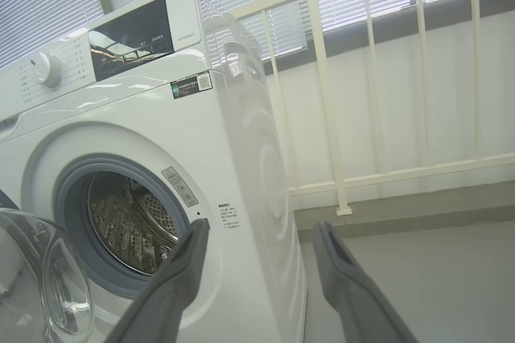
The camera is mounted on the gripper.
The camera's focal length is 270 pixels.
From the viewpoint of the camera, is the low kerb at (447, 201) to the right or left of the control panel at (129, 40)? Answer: Right
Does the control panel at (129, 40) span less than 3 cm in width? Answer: No
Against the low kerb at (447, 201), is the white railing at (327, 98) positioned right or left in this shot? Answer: Left
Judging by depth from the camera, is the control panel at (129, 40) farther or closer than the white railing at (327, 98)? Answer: Closer
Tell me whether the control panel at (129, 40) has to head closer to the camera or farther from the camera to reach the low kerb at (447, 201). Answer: Farther
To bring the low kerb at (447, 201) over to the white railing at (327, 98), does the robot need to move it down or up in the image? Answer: Up
